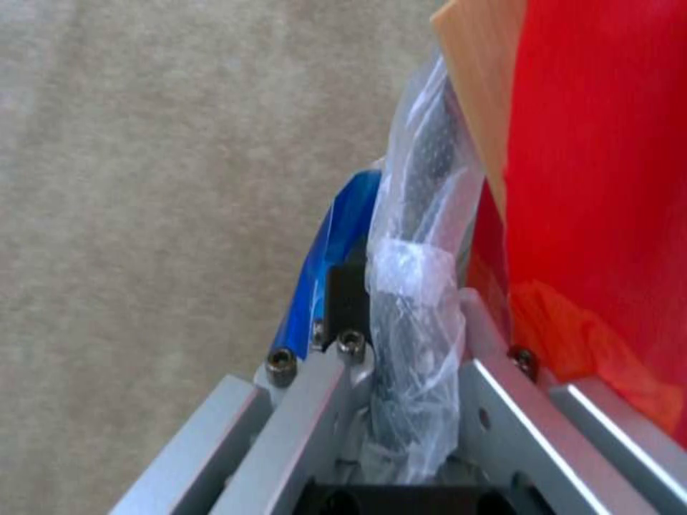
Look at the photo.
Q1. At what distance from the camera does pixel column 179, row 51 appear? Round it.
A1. 46 cm.

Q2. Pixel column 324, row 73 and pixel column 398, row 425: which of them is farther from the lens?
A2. Pixel column 324, row 73.

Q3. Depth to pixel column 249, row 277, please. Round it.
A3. 40 cm.

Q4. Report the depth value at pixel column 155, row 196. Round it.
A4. 40 cm.

